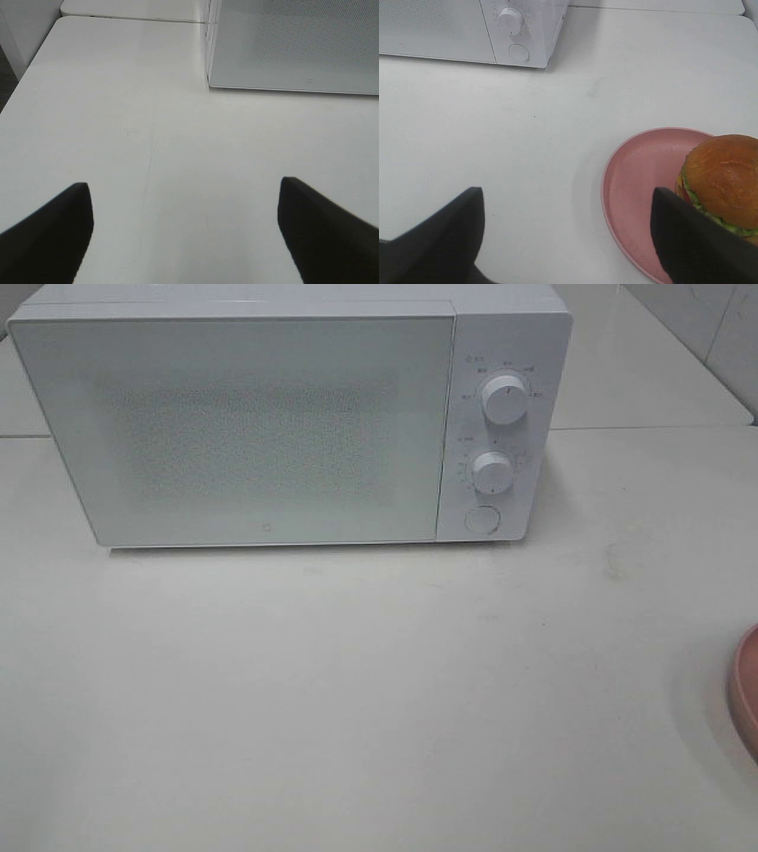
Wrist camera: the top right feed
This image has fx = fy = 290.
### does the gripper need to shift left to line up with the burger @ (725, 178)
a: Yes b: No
b

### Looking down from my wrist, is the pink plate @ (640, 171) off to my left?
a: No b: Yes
a

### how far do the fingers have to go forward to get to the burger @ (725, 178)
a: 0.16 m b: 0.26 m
a

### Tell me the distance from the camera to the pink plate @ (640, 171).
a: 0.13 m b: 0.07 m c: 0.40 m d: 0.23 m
c

